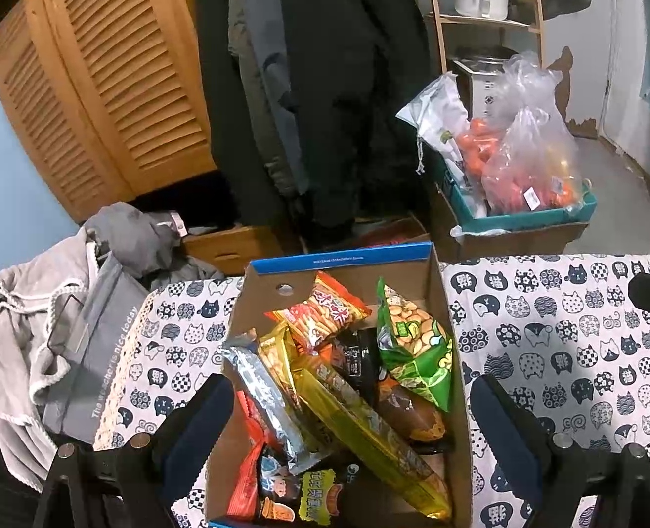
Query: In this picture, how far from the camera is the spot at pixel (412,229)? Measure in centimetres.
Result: 82.5 cm
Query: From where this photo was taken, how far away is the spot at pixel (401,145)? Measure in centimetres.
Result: 60.1 cm
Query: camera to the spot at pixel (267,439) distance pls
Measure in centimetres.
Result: 25.0 cm
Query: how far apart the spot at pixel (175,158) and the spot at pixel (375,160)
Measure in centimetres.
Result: 49.4 cm
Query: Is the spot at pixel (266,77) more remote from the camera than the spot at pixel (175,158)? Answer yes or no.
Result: no
